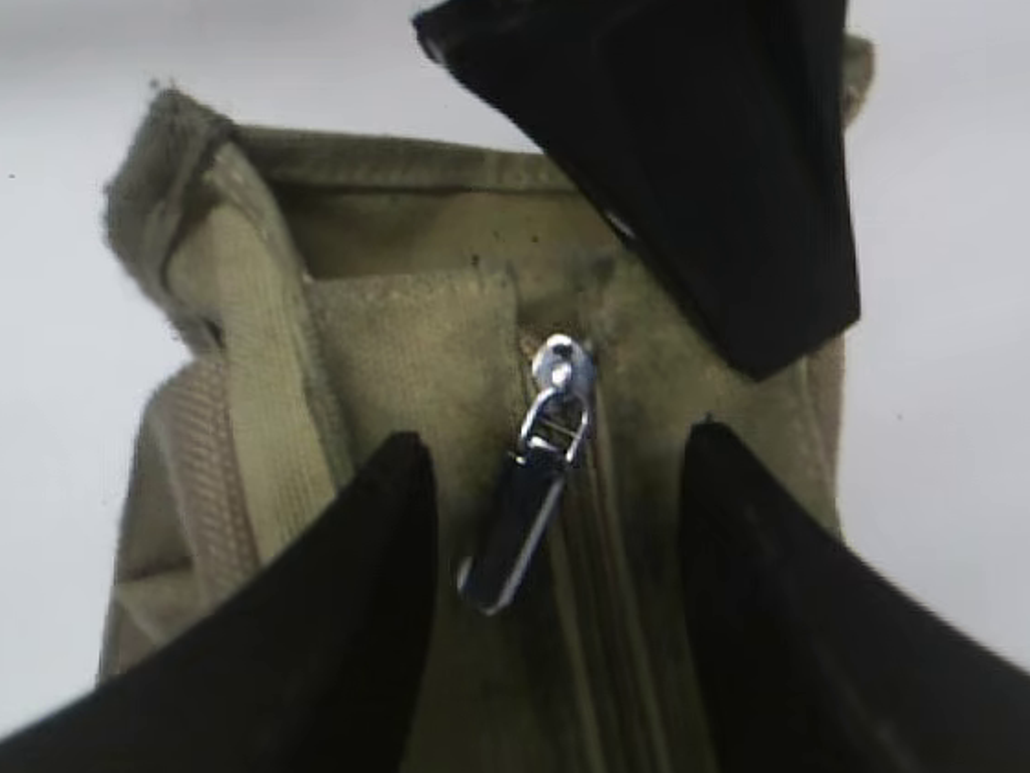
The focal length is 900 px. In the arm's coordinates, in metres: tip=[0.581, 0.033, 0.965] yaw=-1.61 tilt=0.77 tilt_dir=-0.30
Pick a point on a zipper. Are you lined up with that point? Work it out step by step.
Zipper: at (593, 680)
Going straight down, the gripper lands at: (562, 506)
Error right in the picture ≈ 0.007 m
Error up in the picture ≈ -0.023 m
Picture right, in the arm's axes = (cos(yaw), sin(yaw)) = (cos(-1.61), sin(-1.61)) = (-0.039, -0.999)
Picture up, in the arm's axes = (-sin(yaw), cos(yaw)) = (0.999, -0.039)
Move = error right · picture right + error up · picture up = 0.007 · (-0.039, -0.999) + (-0.023) · (0.999, -0.039) = (-0.023, -0.006) m
Target = tip + move = (0.581, 0.033) + (-0.023, -0.006) = (0.558, 0.027) m
Distance to move = √((-0.023)² + (-0.006)²) = 0.024 m
Lined up (within 0.02 m)? 0.024 ≥ 0.02, so no
